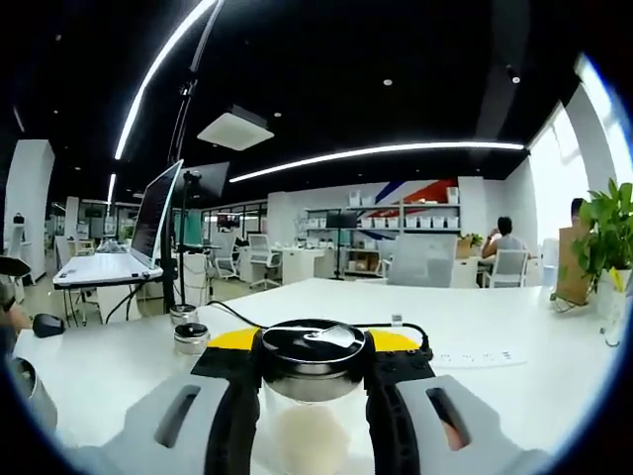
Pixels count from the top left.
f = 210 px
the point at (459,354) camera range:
26 cm
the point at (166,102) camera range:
33 cm
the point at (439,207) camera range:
415 cm
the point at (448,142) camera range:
265 cm
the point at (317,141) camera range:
364 cm
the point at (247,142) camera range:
308 cm
